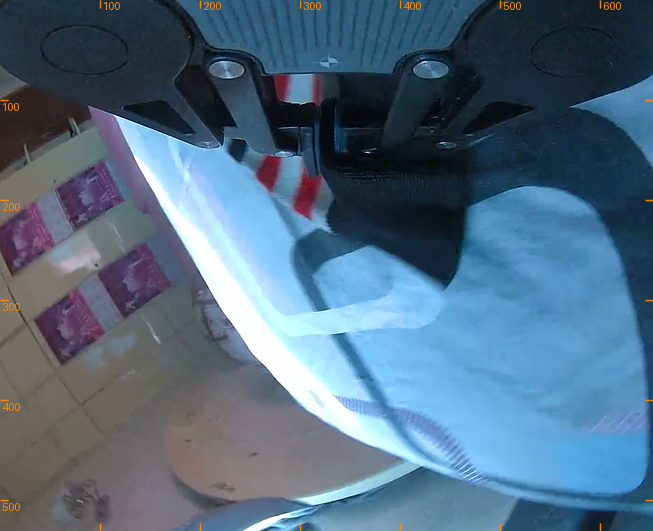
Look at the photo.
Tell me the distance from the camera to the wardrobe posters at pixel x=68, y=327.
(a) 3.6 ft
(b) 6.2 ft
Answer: (b)
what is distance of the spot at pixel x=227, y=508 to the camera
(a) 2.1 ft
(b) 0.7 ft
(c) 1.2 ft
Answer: (a)
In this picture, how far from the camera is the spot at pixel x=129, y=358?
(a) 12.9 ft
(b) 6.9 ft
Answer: (b)
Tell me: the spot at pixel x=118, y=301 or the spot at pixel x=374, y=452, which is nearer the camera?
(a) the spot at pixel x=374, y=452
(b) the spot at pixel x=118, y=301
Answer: (a)
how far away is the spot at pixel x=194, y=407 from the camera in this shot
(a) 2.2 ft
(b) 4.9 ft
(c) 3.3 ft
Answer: (b)
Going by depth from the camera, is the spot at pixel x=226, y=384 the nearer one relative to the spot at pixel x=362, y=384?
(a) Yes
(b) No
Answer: (b)
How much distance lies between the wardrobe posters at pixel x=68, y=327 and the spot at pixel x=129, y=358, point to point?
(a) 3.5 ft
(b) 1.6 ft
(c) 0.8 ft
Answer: (b)
